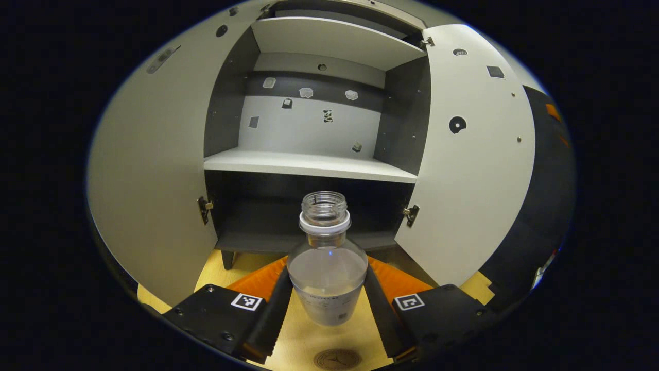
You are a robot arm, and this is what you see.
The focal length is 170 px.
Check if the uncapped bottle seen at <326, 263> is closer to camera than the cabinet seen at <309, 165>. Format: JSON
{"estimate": true}

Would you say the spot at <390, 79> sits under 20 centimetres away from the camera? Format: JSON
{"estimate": false}

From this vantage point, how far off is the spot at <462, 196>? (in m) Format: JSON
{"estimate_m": 0.218}

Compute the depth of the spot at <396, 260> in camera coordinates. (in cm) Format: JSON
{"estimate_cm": 43.6}

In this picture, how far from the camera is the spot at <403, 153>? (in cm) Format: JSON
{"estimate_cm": 42.6}

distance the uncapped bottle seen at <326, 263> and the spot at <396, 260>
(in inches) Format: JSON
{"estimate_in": 17.6}

